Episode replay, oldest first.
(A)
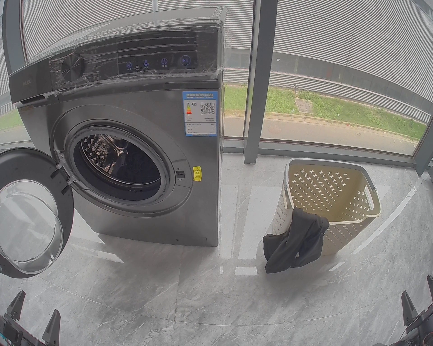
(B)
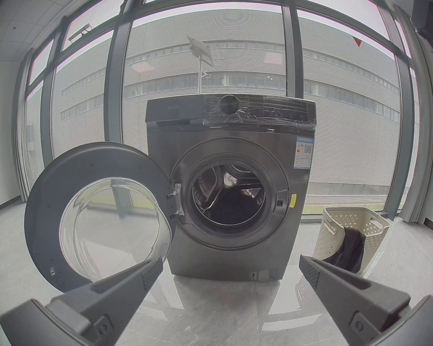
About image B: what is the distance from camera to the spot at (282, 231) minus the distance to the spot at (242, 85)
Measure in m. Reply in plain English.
Approximately -0.474 meters.

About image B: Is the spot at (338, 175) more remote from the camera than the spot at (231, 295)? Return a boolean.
True

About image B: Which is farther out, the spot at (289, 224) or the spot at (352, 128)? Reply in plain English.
The farther one is the spot at (352, 128).

